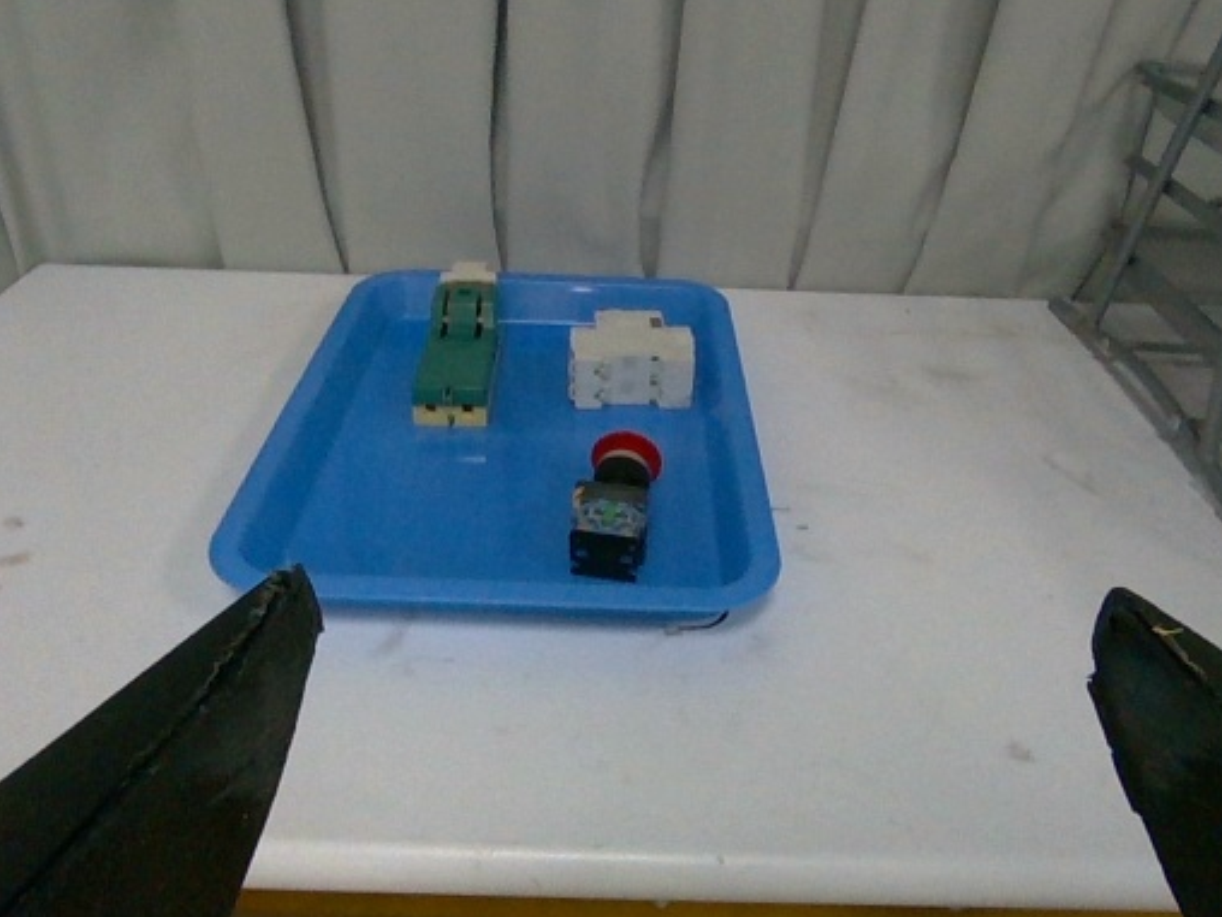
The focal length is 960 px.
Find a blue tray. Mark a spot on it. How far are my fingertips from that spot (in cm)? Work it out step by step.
Where the fingertips would meet: at (687, 580), depth ~ 10.2 cm
Blue tray: at (402, 513), depth ~ 51.3 cm
Ahead = object depth - fingertip depth = 51.3 - 10.2 = 41.1 cm
Right of the fingertips ~ -11.6 cm
Down from the fingertips ~ 5.1 cm
Distance = sqrt(ahead**2 + right**2 + down**2) = sqrt(41.1**2 + (-11.6)**2 + 5.1**2) = 43.0 cm
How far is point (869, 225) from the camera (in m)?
0.72
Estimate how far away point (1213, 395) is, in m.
0.55
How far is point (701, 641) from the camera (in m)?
0.44
